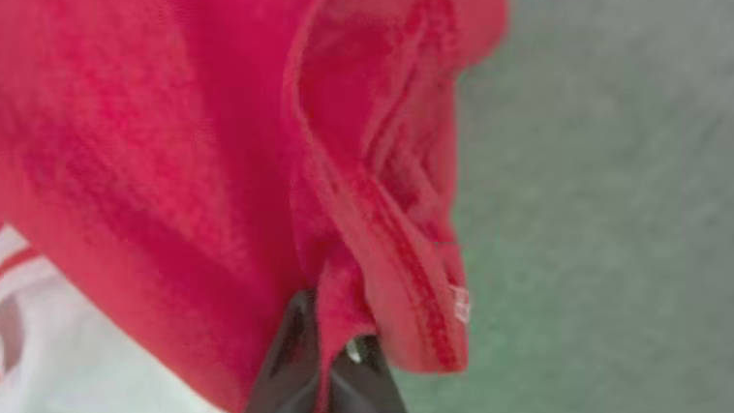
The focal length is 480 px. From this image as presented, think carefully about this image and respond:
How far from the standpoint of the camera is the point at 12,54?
0.391 feet

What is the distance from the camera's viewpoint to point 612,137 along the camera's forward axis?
0.124 meters

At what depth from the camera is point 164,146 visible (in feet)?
0.390

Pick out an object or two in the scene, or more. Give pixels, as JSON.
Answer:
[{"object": "red hem", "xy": [401, 257]}]

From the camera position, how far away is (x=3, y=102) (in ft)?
0.391

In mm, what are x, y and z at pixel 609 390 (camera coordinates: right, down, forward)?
(66, 51, 138)

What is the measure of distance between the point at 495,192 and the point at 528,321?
0.119ft

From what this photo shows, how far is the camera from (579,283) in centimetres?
13.1

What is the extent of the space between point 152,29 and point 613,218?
0.418 ft

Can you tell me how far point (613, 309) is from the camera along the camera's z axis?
0.435ft

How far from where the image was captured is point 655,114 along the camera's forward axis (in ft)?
0.407

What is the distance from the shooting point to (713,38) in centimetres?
12.2

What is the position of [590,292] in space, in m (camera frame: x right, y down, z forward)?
(0.057, 0.022, 0.131)

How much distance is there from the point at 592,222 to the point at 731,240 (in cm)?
3.6

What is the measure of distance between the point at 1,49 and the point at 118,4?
35 millimetres
